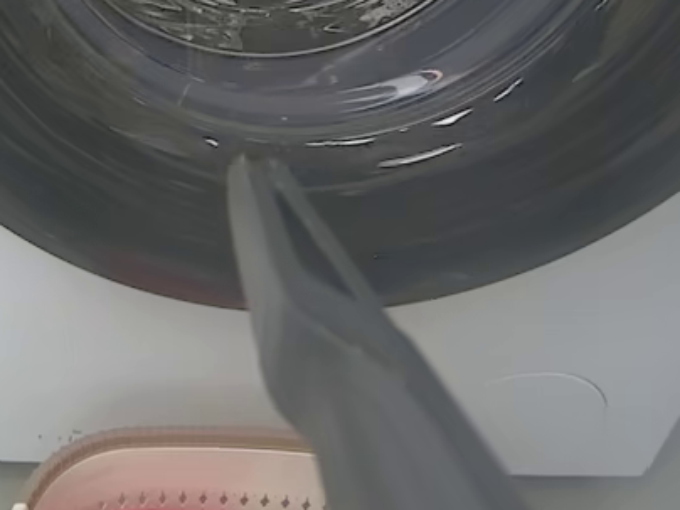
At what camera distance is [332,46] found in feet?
1.574

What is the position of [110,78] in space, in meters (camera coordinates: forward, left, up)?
(0.429, 0.121, 0.094)

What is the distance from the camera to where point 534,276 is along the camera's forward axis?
0.559 meters

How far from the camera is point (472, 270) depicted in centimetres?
48.1

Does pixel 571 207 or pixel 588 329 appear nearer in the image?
pixel 571 207

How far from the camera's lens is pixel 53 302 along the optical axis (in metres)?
0.510

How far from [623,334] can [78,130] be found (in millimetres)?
381

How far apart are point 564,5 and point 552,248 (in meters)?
0.126

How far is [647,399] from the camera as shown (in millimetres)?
659

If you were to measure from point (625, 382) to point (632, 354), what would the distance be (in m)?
0.030

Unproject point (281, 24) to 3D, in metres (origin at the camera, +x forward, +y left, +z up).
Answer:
(0.468, 0.031, 0.130)

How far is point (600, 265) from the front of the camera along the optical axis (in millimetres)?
562

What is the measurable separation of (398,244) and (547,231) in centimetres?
7.5

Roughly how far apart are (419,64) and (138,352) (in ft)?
0.842

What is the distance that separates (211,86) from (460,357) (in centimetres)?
25.3

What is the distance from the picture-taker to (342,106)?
47.5 centimetres

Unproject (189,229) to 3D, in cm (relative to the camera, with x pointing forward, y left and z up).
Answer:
(44.5, 8.0, 1.2)

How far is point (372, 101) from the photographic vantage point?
47.6 centimetres

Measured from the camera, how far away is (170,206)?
0.438m
